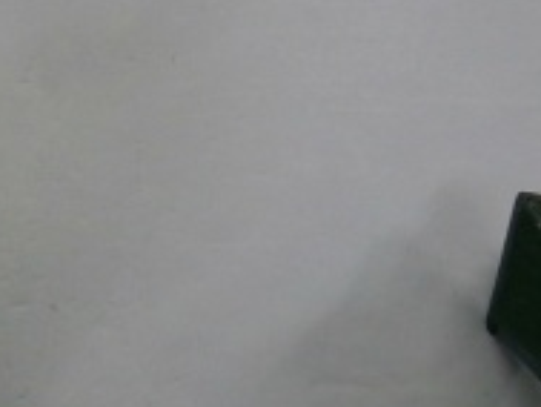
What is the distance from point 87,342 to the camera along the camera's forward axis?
0.09 m

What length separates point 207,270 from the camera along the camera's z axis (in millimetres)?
100

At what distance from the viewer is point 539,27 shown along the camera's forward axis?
0.14 metres

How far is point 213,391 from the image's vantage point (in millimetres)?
92

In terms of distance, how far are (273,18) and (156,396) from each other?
78 millimetres

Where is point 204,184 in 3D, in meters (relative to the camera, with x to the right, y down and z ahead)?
(-0.012, -0.003, 0.108)

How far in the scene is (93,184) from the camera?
0.10 meters

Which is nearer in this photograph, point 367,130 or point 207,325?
point 207,325

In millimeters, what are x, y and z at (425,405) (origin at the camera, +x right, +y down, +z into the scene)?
(23, 30, 97)

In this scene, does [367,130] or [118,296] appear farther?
[367,130]

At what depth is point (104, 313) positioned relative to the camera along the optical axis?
94 millimetres

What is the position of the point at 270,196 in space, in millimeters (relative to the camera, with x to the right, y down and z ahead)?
(0, -1, 109)

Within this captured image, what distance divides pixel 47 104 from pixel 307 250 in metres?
0.05

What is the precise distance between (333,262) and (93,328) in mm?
41

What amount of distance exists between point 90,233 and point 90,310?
1.3 cm

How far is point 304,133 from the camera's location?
11.6 cm

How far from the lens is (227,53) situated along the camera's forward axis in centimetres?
12.2

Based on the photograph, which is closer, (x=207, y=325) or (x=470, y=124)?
(x=207, y=325)

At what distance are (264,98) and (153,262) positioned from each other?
0.04 m

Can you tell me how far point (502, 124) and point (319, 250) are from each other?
0.148 feet

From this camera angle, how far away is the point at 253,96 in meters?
0.12
